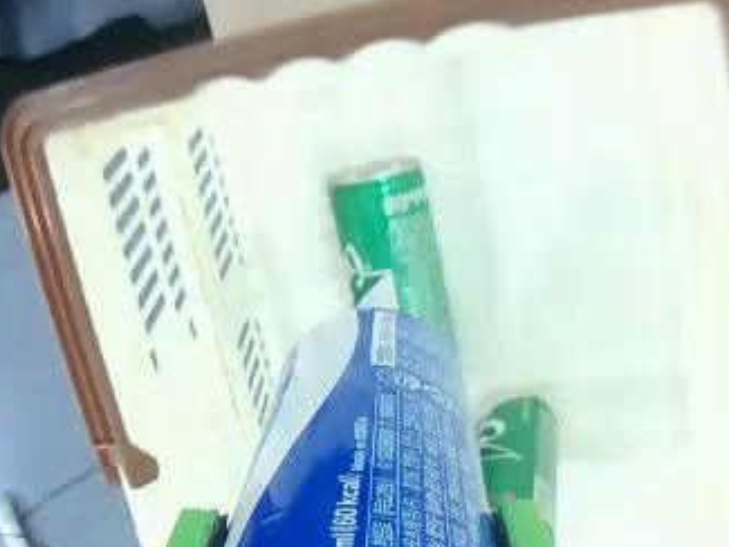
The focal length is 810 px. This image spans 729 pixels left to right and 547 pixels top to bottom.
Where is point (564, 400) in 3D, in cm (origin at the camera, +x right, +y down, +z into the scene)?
(11.7, 7.2, 46.1)

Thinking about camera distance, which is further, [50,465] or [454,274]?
[50,465]

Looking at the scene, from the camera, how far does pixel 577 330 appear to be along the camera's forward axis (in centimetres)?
44.8

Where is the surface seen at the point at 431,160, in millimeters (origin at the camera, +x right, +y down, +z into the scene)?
(37, -62, 440)

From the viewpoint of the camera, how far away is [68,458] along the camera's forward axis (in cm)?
161.3

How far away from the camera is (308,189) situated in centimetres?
46.0

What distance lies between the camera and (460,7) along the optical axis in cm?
22.5

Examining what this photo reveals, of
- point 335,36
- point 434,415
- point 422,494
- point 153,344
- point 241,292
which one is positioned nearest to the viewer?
point 422,494

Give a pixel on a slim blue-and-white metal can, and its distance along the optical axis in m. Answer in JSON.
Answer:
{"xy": [368, 474], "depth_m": 0.125}

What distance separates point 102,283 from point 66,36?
3.943 ft

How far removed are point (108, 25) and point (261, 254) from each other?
0.941 metres

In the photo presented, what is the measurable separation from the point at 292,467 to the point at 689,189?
0.338 metres

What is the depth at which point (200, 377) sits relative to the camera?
1.225 ft

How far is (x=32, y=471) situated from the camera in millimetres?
1646

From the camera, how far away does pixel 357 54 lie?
0.778 ft

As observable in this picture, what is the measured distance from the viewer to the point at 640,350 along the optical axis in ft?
1.451

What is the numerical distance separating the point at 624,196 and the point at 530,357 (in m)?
0.106

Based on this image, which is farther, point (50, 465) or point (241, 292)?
point (50, 465)
